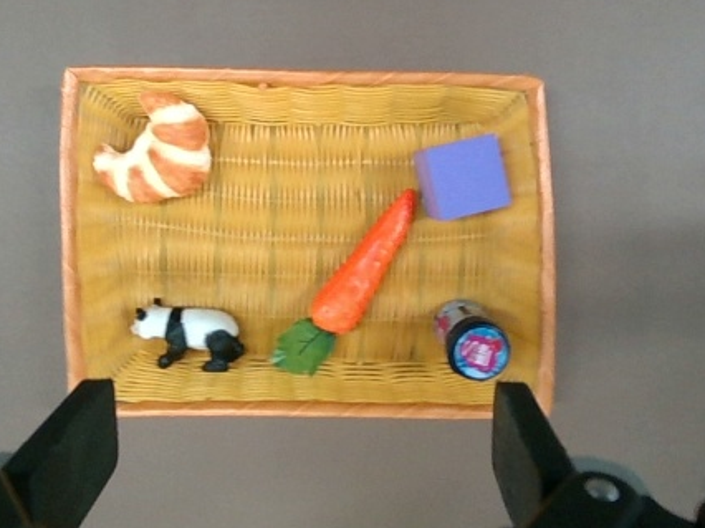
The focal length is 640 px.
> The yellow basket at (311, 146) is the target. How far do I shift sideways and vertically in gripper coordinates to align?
Left: 20 mm and up: 53 mm
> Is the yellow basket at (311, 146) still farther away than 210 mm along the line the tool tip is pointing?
Yes
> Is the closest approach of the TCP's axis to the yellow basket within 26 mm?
No
